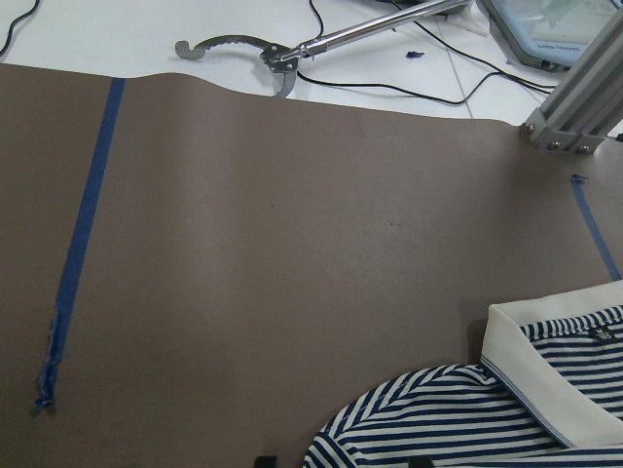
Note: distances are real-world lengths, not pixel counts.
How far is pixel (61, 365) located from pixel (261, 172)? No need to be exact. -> 18 cm
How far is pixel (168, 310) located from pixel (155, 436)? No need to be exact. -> 7 cm
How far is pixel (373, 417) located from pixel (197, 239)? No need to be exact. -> 16 cm
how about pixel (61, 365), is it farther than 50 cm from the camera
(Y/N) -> N
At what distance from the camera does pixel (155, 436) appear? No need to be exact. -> 23 cm
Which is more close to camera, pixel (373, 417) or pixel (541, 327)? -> pixel (373, 417)
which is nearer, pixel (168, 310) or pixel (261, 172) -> pixel (168, 310)
